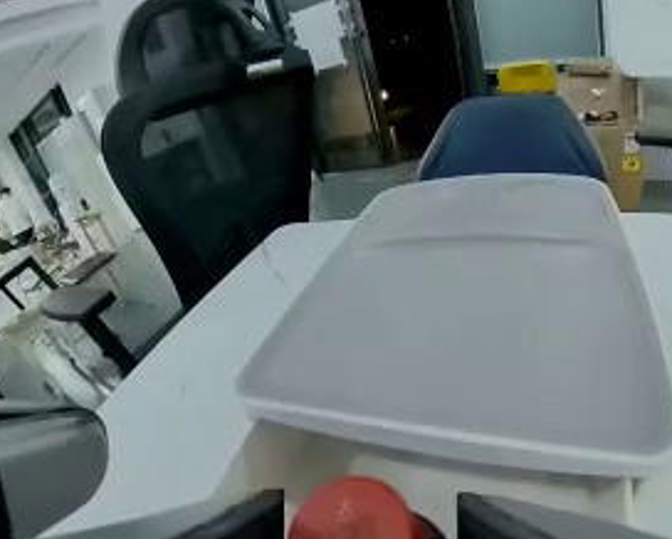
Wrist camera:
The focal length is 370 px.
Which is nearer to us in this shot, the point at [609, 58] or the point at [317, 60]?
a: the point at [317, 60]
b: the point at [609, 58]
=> b
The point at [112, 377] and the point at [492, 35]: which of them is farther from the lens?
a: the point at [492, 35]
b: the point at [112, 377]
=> a
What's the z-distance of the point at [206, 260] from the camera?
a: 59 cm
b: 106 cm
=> a
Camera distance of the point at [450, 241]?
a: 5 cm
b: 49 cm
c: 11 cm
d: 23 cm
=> d
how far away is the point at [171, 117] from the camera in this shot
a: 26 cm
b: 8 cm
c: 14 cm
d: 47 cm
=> d
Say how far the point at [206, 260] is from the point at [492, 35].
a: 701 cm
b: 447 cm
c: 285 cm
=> c
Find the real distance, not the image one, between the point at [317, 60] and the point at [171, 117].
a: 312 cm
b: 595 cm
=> a
